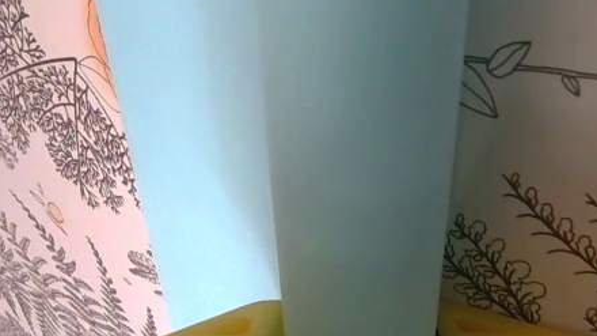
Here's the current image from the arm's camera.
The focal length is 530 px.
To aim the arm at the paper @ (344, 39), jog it 0.1 inches left and 2.2 inches up.
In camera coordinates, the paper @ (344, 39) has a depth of 2.3 inches.
